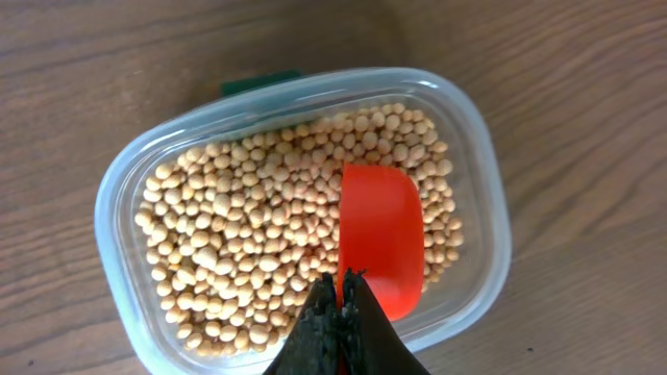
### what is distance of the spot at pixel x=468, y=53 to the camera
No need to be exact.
I'd estimate 0.21 metres.

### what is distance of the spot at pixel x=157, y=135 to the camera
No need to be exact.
I'd estimate 0.13 metres.

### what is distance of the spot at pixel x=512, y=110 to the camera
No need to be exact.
I'd estimate 0.21 metres.

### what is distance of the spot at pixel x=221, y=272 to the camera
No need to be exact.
I'd estimate 0.14 metres.

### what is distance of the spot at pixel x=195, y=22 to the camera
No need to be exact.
I'd estimate 0.19 metres.

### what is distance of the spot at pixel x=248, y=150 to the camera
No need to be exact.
I'd estimate 0.15 metres.

